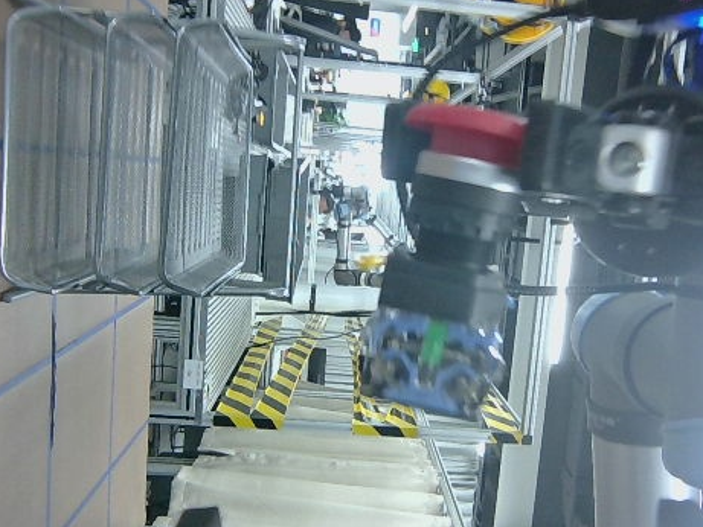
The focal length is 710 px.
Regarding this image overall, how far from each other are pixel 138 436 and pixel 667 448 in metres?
1.072

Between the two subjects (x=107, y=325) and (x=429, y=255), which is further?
(x=107, y=325)

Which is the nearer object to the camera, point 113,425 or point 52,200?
point 52,200

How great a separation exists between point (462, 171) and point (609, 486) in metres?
0.372

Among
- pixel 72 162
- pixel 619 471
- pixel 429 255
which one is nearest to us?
pixel 429 255

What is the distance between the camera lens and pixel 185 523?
138mm

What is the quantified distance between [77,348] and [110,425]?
0.232 meters

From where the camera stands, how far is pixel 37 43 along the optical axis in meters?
0.698

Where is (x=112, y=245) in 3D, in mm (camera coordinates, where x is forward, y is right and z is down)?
(793, -264, -19)

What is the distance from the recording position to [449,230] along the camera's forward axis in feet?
0.827

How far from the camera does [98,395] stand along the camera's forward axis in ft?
3.381

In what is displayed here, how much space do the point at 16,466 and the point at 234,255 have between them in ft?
1.289

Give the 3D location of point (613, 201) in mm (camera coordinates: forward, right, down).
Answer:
(213, 80, -19)

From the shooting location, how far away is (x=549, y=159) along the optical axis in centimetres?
20.7

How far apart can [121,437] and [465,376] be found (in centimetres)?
102.9

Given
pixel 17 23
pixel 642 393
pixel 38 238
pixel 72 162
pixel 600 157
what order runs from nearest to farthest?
pixel 600 157
pixel 642 393
pixel 17 23
pixel 38 238
pixel 72 162

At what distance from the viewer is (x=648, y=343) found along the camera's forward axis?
0.454 meters

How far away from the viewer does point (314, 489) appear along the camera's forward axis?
88.00 inches

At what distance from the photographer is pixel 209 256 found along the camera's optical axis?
3.102 feet

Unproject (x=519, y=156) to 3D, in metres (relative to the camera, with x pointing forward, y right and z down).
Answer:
(0.235, 0.056, -0.036)

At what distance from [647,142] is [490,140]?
0.051 meters

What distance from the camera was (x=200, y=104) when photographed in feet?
2.561

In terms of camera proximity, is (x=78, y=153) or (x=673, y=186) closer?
(x=673, y=186)
